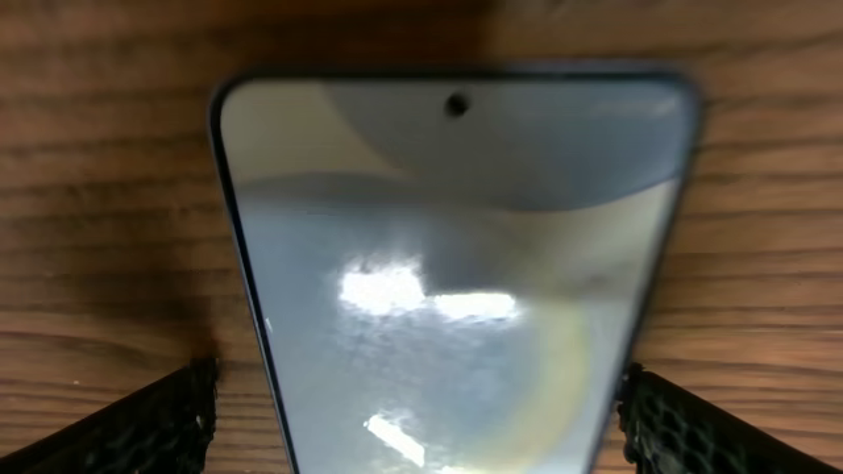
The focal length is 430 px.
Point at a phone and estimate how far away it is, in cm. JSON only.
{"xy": [452, 196], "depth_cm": 7.2}
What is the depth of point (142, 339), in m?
0.094
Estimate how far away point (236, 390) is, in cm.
10.3
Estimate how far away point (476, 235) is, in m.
0.075
